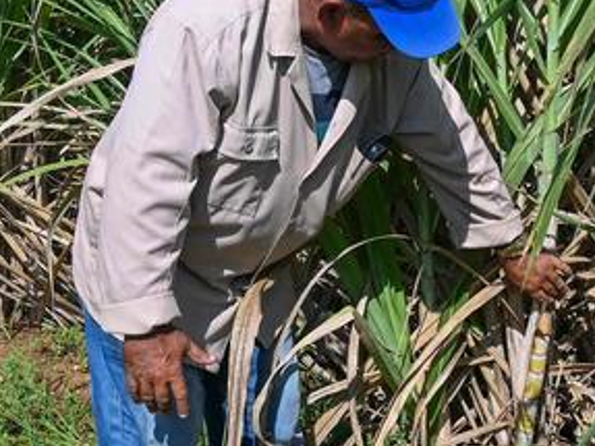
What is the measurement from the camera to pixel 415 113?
178 cm

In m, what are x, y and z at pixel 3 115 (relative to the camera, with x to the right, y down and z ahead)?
(-0.95, -0.35, 3.40)

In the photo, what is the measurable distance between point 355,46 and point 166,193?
373 mm

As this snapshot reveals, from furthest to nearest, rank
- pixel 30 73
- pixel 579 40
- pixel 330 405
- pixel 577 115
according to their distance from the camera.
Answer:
pixel 30 73
pixel 330 405
pixel 577 115
pixel 579 40

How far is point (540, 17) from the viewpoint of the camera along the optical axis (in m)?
1.85

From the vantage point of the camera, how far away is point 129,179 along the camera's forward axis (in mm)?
1646

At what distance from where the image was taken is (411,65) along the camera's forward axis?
1761 mm

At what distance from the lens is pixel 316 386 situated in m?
2.35

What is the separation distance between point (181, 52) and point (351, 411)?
721 mm

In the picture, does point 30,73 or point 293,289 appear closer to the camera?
point 293,289

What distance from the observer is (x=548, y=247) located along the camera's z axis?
185 cm

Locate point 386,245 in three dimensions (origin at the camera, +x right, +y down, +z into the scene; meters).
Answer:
(0.16, 0.04, 1.96)

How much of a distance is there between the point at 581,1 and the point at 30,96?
2.24m

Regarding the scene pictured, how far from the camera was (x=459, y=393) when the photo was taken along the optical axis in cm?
203

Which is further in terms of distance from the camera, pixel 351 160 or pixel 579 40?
pixel 351 160

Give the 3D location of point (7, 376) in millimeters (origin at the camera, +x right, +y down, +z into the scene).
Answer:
(-919, 486, 3375)

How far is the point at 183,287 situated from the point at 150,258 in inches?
8.1

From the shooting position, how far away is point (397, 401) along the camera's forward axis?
1.78m

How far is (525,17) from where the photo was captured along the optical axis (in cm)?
175

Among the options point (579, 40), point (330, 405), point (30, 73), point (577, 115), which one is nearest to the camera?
point (579, 40)

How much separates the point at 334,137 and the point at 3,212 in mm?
1965

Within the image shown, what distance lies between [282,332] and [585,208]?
55 centimetres

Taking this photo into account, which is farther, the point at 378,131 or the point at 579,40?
the point at 378,131
